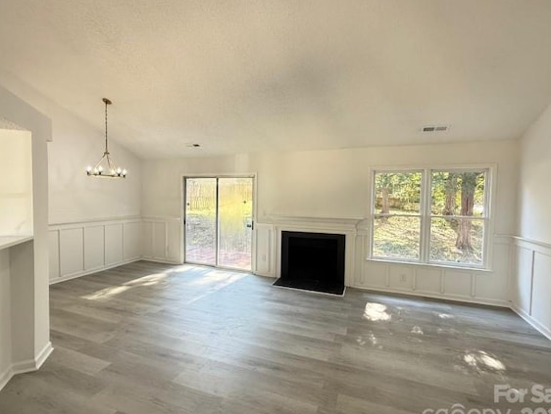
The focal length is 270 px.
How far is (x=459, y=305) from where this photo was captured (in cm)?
378

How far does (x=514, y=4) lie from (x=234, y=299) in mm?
4269

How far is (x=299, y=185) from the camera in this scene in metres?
4.91

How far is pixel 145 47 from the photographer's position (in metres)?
2.83

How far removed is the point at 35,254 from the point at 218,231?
354 cm

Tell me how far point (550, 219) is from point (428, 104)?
192 centimetres

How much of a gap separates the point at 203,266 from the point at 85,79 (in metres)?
3.82

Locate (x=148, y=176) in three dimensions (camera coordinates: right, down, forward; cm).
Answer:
(-294, -71, 625)

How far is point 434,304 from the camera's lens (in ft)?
12.4

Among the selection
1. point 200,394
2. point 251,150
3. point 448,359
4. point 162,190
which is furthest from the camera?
point 162,190

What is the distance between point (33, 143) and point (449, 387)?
3.96 m

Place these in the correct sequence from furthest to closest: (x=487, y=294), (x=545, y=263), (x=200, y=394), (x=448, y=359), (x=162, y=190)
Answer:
(x=162, y=190) > (x=487, y=294) > (x=545, y=263) > (x=448, y=359) > (x=200, y=394)

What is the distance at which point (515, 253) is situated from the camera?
370cm

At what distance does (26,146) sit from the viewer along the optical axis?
2245 mm

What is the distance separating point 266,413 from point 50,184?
485 cm

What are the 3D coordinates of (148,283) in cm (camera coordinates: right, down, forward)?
(-218, 131, 462)

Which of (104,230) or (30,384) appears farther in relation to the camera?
(104,230)

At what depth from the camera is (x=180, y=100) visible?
12.1 feet

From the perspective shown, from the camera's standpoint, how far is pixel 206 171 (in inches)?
225

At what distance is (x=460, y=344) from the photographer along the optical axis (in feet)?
9.06

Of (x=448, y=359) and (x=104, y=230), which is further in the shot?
(x=104, y=230)

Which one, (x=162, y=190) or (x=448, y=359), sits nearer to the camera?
(x=448, y=359)

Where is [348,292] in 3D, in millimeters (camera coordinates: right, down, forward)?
(1192, 1388, 4302)
